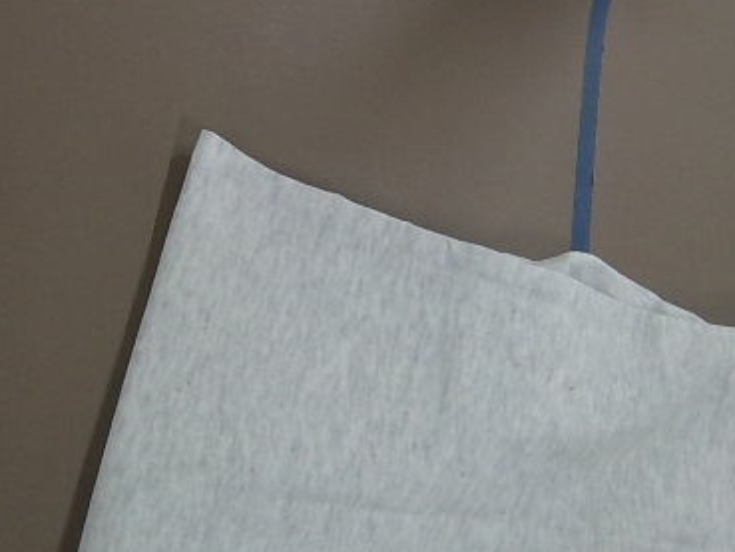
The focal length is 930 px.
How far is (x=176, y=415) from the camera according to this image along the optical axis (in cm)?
30.3

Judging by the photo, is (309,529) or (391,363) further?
(391,363)

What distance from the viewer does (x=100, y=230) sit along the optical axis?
305 millimetres

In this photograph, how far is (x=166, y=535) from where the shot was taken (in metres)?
0.29

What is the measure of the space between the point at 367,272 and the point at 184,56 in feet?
0.35

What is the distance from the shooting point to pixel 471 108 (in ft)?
1.31

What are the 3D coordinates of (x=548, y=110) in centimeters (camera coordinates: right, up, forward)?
(8.1, 7.4, 42.2)

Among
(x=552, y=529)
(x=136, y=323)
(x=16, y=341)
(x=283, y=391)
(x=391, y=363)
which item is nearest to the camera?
(x=16, y=341)

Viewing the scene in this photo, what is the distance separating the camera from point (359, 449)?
33.8 centimetres

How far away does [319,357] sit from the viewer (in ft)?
1.10

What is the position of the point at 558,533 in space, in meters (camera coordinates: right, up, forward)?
(0.074, -0.100, 0.376)

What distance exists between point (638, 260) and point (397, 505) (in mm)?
169

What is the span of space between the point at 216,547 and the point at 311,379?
6.6 centimetres

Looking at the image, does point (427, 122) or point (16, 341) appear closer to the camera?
point (16, 341)

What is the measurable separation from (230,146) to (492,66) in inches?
5.53

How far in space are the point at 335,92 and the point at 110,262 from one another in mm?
117

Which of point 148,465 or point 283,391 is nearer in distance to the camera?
point 148,465

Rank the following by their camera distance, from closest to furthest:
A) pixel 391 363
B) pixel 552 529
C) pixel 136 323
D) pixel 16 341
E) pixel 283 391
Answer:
pixel 16 341, pixel 136 323, pixel 283 391, pixel 391 363, pixel 552 529

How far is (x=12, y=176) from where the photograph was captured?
11.54 inches

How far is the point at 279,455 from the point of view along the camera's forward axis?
1.054 ft

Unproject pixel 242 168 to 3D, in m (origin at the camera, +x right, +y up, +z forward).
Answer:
(-0.045, 0.039, 0.331)

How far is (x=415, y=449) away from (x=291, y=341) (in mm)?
63

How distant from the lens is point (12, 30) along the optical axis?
0.30 m
